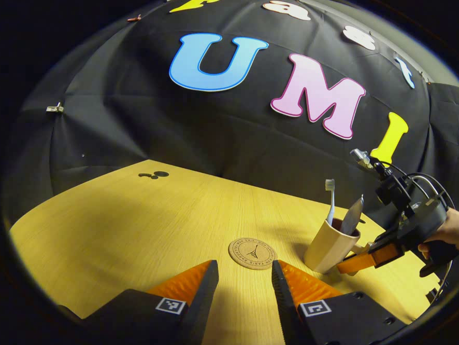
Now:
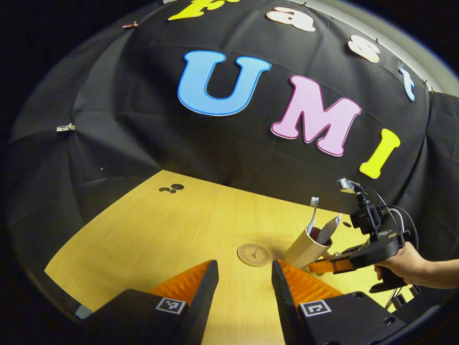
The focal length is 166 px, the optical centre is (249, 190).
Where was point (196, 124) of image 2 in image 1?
[187, 104]
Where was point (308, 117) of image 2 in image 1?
[311, 94]
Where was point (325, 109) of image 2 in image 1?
[328, 87]
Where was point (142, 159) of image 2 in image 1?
[126, 146]
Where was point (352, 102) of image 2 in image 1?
[355, 83]
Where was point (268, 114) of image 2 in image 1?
[266, 93]
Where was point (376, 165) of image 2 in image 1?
[387, 152]
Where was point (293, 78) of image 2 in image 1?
[293, 56]
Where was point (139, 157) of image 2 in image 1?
[123, 144]
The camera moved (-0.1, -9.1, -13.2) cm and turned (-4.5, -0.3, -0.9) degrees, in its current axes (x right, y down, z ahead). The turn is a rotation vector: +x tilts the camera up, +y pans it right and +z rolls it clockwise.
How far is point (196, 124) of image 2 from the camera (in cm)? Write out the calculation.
Match in image 1: (187, 104)
Lens distortion: too large to triangulate
Estimated depth ≈ 58.5 cm
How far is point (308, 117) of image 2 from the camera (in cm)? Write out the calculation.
Match in image 1: (311, 94)
Lens distortion: too large to triangulate
Estimated depth ≈ 58.2 cm
